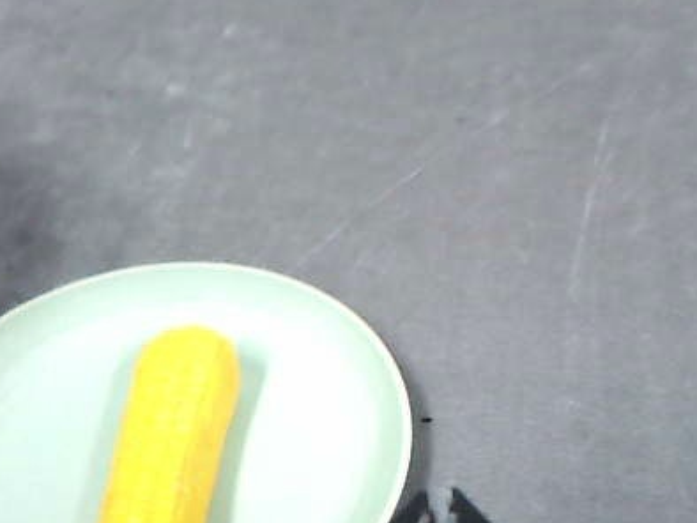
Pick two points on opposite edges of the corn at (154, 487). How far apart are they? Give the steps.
True size ~ 3.6 cm
Edge pixels: (109, 477), (209, 500)
Apparent size = sqrt((209 - 109)**2 + (500 - 477)**2) = 103 px
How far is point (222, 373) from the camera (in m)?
0.326
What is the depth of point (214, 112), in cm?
51.2
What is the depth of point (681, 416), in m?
0.366
